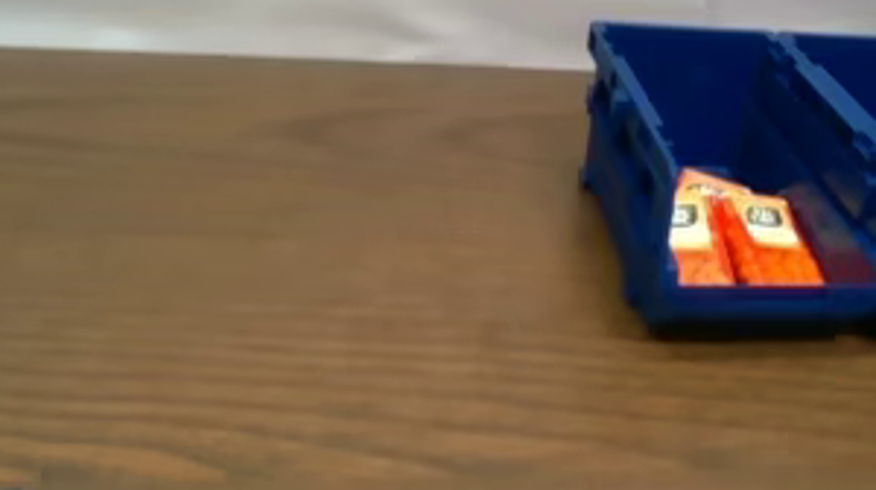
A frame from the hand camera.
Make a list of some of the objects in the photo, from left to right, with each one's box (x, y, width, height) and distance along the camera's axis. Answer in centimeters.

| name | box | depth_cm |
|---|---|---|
| orange snack package | [669, 187, 67, 99] | 40.1 |
| orange snack package | [712, 192, 114, 94] | 41.6 |

